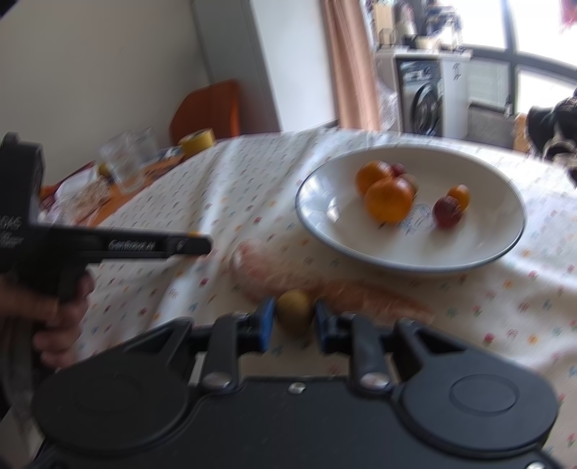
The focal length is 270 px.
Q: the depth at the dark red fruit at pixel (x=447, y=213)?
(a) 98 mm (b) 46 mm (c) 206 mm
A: c
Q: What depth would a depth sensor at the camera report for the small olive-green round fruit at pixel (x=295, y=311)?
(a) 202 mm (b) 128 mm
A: b
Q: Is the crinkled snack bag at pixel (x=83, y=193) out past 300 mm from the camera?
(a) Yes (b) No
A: a
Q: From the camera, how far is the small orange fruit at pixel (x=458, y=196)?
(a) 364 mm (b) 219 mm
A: b
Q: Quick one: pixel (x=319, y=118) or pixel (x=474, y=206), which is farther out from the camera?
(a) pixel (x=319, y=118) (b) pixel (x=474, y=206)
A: a
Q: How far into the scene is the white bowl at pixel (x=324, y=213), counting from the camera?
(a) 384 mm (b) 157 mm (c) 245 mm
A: c
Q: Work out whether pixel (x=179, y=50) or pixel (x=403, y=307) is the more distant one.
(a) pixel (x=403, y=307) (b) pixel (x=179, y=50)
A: b
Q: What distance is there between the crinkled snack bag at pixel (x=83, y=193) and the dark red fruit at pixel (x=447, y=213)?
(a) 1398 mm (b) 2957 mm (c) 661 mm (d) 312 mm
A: c
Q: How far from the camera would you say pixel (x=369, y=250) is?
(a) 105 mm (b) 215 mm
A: b
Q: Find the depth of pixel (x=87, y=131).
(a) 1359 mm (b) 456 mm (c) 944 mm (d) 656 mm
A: c
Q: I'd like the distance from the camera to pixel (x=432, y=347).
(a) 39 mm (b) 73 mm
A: b
